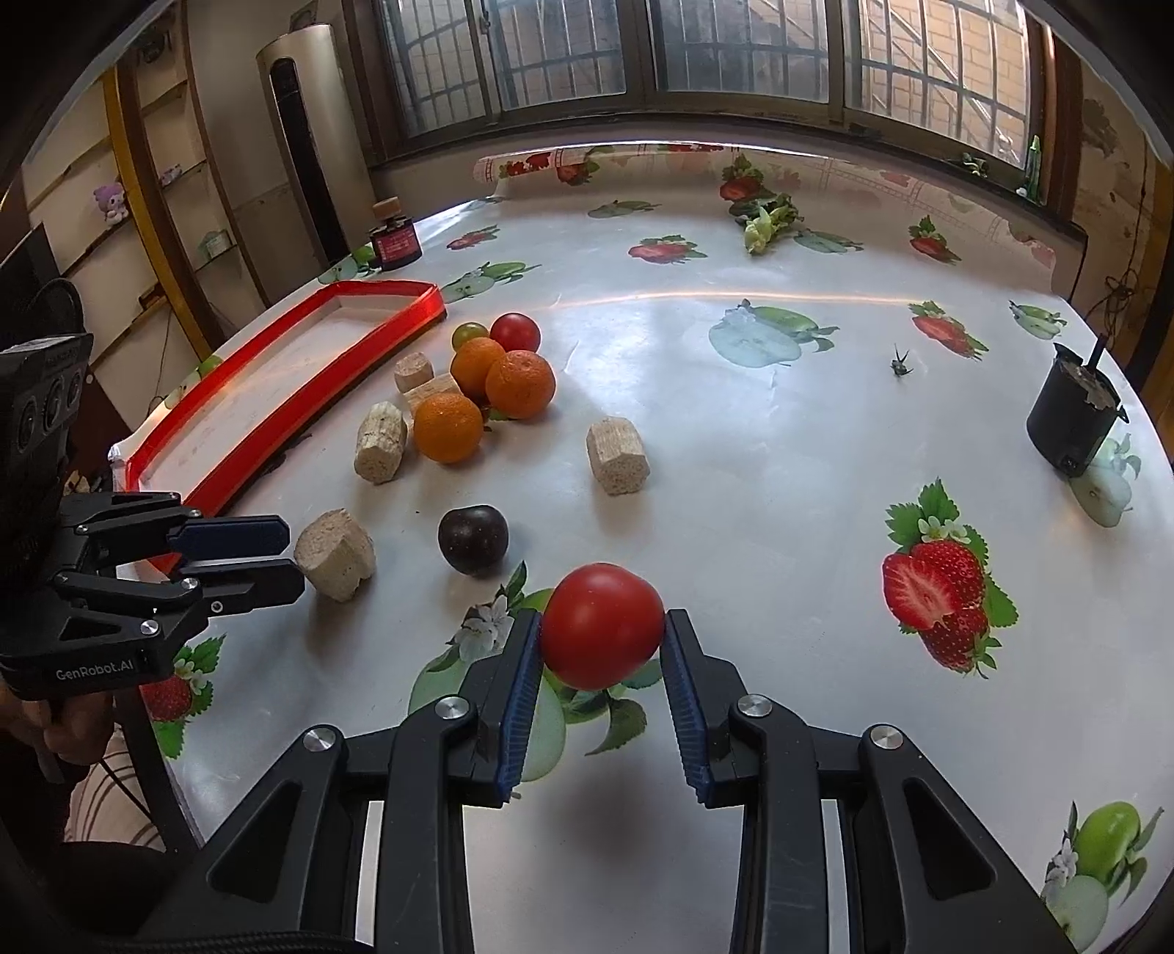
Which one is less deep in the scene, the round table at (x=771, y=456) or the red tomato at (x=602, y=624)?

The red tomato, it seems.

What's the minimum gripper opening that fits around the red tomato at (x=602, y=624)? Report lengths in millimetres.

roughly 29 millimetres

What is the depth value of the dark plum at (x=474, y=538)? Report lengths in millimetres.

I'd estimate 165 millimetres.

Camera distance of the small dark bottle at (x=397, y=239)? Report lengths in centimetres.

Looks like 44.4 centimetres.

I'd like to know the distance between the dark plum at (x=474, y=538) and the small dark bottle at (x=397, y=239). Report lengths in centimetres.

It's about 48.2 centimetres.

